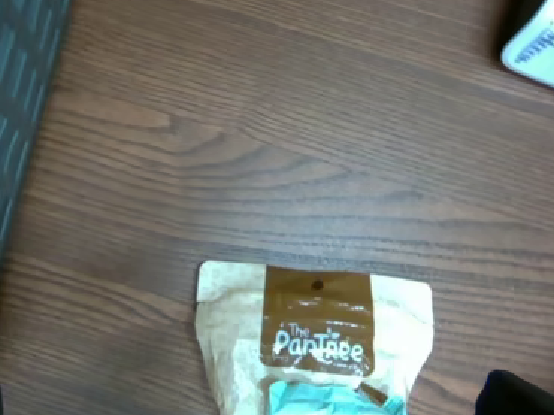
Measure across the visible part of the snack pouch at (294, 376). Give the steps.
True span ~ 13.2 cm
Endpoints: (208, 376), (415, 376)
Span in the image = 415 - 208 = 207 px
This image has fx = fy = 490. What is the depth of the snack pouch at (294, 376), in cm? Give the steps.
Distance = focal length * true span / span in the image = 490 * 13.2 / 207 = 31.2 cm
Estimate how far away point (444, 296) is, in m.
0.340
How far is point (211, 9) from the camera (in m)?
0.357
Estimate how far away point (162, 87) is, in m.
0.348
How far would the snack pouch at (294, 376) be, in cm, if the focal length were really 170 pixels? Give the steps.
Distance = focal length * true span / span in the image = 170 * 13.2 / 207 = 10.8 cm
